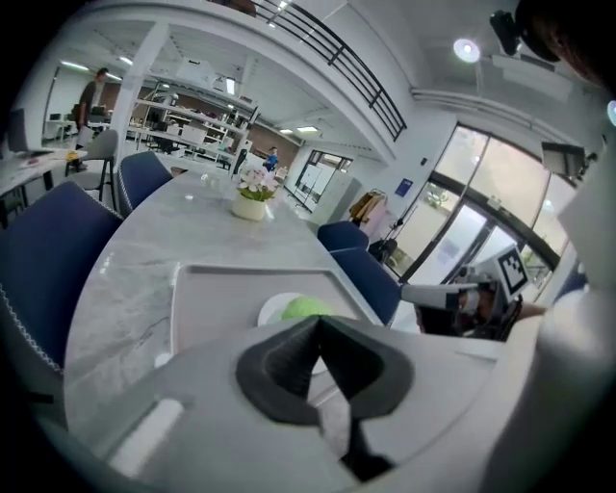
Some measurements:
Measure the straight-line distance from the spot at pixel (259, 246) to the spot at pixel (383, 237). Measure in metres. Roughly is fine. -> ~3.4 m.
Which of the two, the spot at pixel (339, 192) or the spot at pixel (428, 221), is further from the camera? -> The spot at pixel (339, 192).
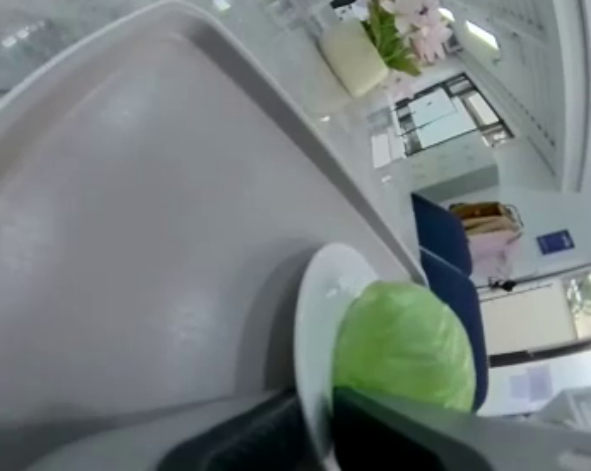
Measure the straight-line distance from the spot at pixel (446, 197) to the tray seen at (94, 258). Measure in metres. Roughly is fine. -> ~4.7 m.
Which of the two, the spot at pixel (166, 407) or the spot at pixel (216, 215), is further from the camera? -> The spot at pixel (216, 215).
